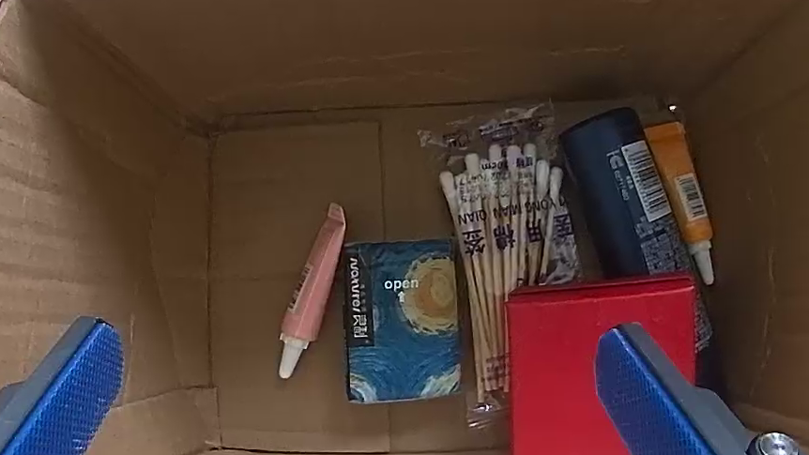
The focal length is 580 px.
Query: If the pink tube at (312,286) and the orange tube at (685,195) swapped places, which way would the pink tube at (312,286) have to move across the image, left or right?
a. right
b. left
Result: a
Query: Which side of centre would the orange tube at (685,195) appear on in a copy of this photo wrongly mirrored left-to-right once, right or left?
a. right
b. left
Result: b
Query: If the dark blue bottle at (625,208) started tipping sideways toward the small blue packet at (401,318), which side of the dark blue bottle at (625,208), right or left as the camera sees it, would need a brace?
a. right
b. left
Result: b
